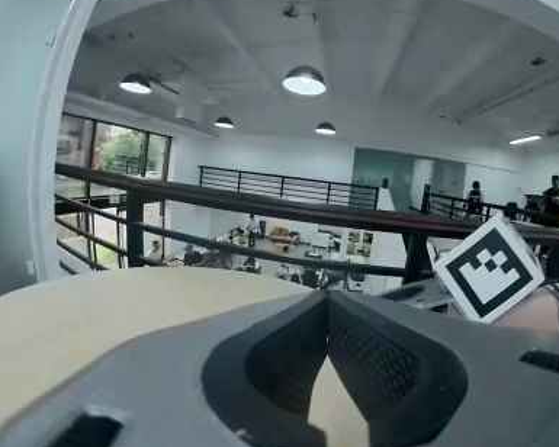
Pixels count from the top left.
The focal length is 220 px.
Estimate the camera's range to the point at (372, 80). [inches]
~163.8 inches

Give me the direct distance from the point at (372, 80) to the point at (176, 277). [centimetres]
~551.7 centimetres

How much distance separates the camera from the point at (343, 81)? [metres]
~4.527 metres

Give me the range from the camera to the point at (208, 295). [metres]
~0.657 metres

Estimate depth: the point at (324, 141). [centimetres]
~618.3 centimetres

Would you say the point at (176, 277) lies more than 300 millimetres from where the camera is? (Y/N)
Y

